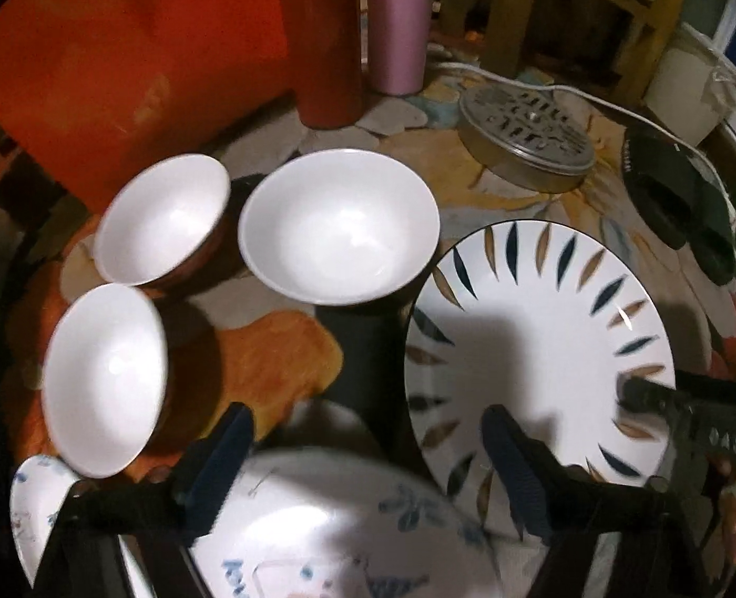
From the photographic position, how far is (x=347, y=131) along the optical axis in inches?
10.59

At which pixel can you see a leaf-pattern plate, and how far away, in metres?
(540, 349), 0.182 metres

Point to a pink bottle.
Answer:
(398,28)

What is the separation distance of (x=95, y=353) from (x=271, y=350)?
0.126 meters

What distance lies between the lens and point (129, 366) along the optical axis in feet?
0.533

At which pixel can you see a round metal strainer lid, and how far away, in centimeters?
(527,139), 21.8 centimeters

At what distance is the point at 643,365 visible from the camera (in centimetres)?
15.8

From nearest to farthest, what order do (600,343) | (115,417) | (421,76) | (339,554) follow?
1. (339,554)
2. (115,417)
3. (600,343)
4. (421,76)

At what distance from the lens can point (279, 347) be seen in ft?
0.610

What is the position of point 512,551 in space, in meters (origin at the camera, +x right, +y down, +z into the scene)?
(0.085, 0.146, 0.132)

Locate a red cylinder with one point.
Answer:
(327, 49)

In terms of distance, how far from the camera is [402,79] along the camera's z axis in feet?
0.898

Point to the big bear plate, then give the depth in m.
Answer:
[351,559], 0.128 m

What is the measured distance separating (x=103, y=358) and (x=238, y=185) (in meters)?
0.170

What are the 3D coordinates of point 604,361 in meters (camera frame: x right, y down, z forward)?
(0.159, 0.039, 0.172)

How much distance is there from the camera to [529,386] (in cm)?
17.3

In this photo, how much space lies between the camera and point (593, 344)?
0.586 ft

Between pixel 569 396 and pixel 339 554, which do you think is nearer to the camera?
pixel 339 554

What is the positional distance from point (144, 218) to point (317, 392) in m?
0.185

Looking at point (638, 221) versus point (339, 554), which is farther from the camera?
point (638, 221)

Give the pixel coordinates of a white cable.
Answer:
(534, 87)

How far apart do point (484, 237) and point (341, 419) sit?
0.439 ft

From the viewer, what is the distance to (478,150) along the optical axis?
9.27 inches
